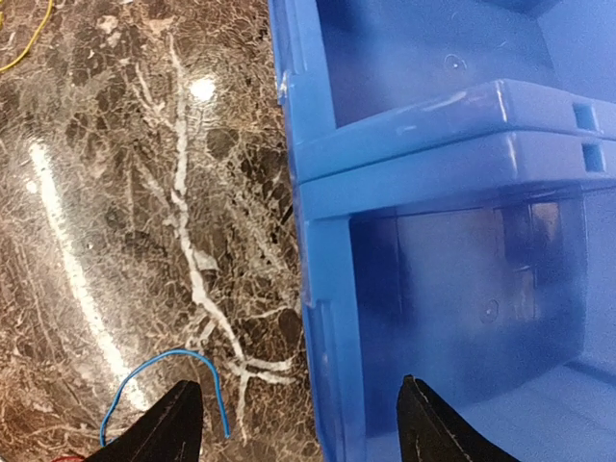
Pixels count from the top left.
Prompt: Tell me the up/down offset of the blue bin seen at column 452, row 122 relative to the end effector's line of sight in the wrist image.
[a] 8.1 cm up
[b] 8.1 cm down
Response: [a]

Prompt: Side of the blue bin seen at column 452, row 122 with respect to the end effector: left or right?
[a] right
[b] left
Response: [a]

